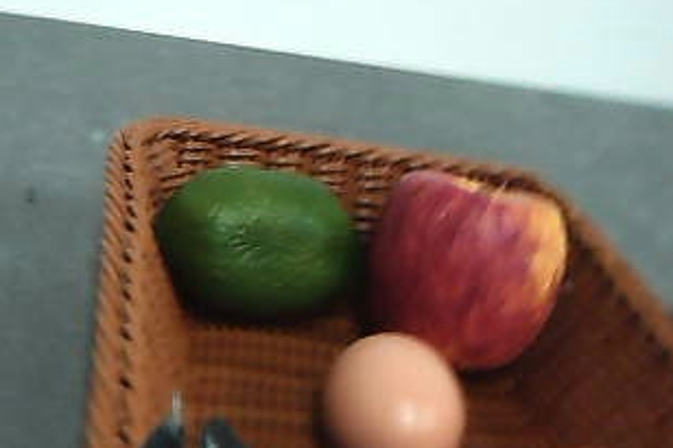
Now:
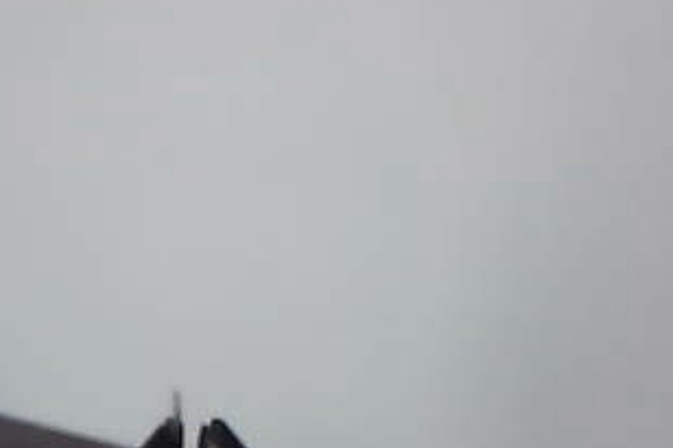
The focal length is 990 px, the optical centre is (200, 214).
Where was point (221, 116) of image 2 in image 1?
out of view
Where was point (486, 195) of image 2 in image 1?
out of view
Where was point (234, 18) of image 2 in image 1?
out of view
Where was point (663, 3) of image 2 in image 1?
out of view
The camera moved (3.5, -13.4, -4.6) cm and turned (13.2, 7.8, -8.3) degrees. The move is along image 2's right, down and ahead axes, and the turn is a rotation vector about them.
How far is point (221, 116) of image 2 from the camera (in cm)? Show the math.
Same point in image 1: out of view, so can't triangulate
Depth by eye ~ 75.2 cm
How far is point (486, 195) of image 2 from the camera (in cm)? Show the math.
Same point in image 1: out of view, so can't triangulate
Depth by eye ~ 79.9 cm
